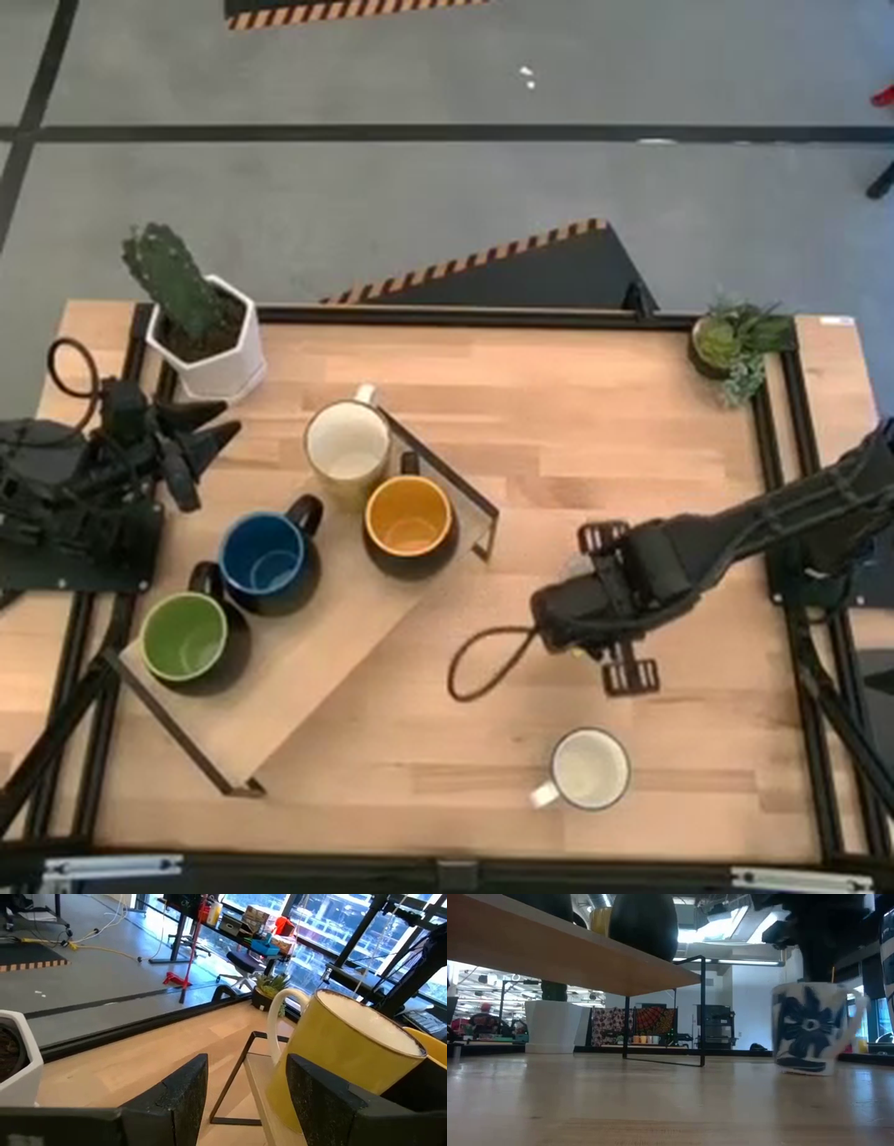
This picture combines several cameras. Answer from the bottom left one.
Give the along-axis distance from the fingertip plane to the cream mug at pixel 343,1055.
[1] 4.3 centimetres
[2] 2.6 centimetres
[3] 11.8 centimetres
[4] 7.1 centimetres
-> [1]
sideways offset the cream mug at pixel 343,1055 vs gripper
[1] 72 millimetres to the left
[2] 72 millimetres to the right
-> [2]
